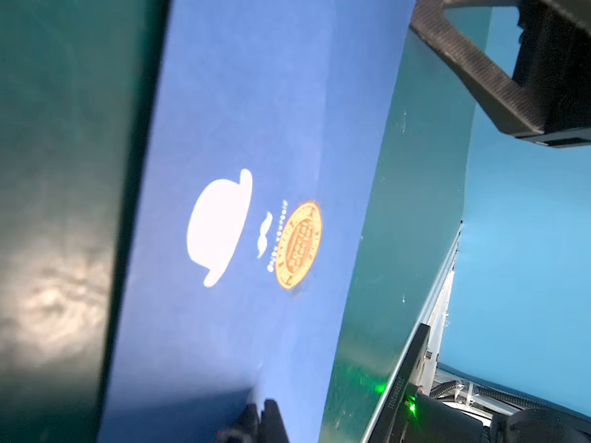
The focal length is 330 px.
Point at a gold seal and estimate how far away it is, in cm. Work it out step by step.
Location: (298, 244)
Opposite edges: (287, 288), (311, 201)
Size in the image = sqrt((311 - 287)^2 + (288 - 201)^2) = 90 px
Real size ≈ 2.5 cm
Depth = focal length * real size / size in the image = 330 * 2.5 / 90 = 9.2 cm
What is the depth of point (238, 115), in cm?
6.2
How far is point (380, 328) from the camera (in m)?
0.21
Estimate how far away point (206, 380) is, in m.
0.07
